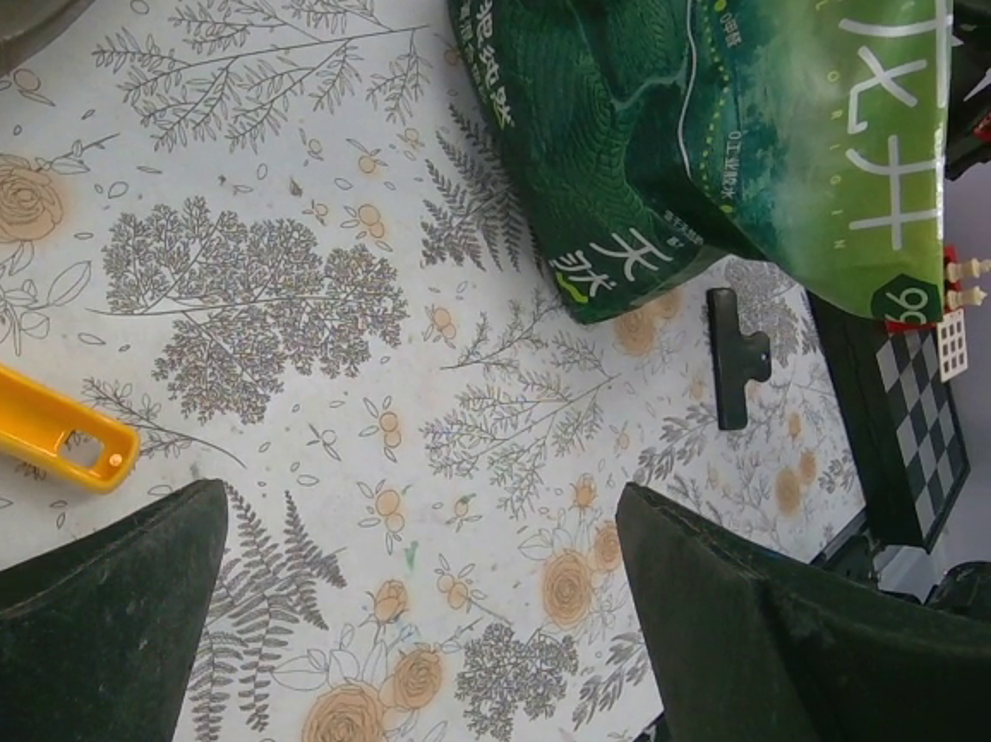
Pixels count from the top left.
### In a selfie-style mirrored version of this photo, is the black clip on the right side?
no

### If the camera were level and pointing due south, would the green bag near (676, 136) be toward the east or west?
west

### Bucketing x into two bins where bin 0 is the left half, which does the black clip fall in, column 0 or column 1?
column 1

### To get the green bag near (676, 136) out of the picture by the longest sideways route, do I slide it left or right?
left

